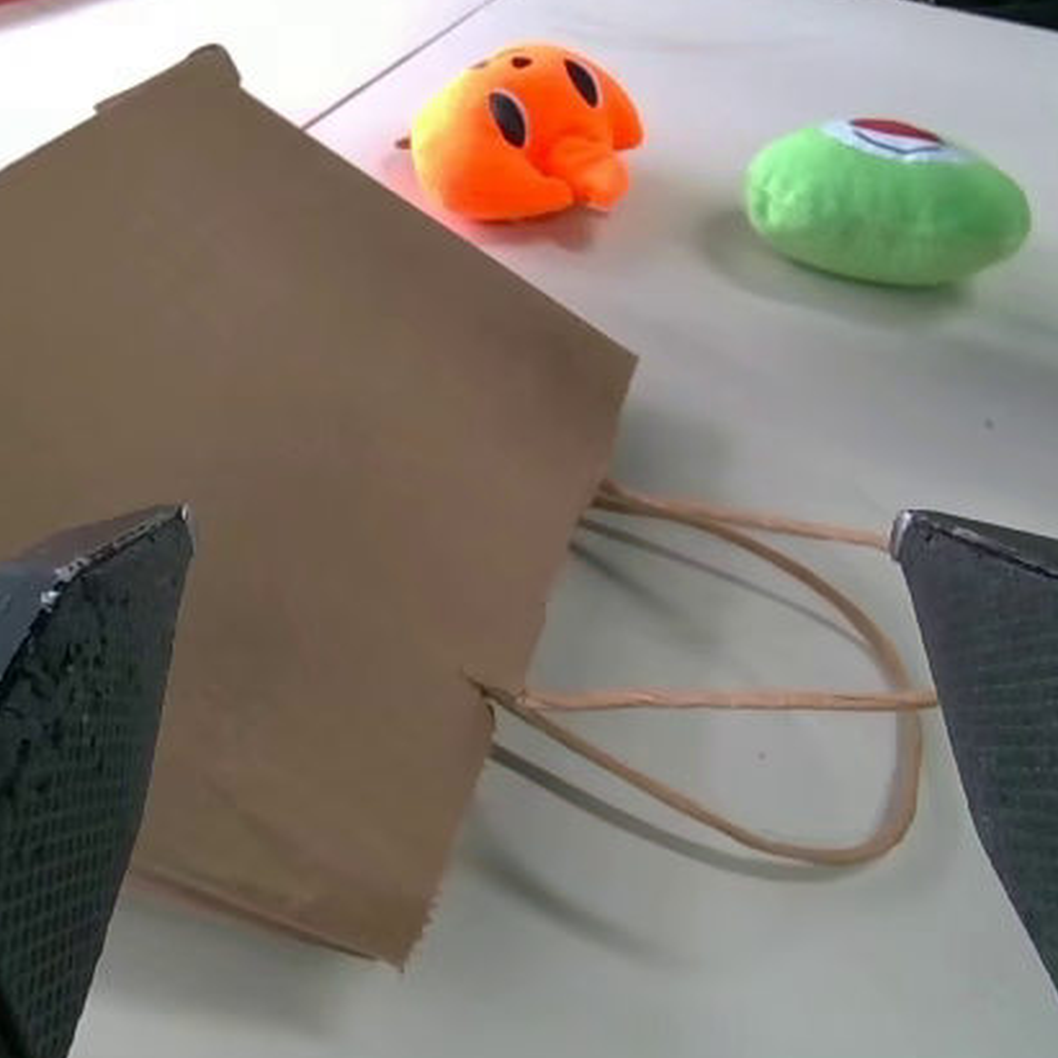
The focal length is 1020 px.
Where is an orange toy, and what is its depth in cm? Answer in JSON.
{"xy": [526, 137], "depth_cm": 36.4}
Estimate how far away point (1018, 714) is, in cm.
8.1
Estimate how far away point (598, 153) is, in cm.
37.1
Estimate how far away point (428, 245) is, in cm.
28.5
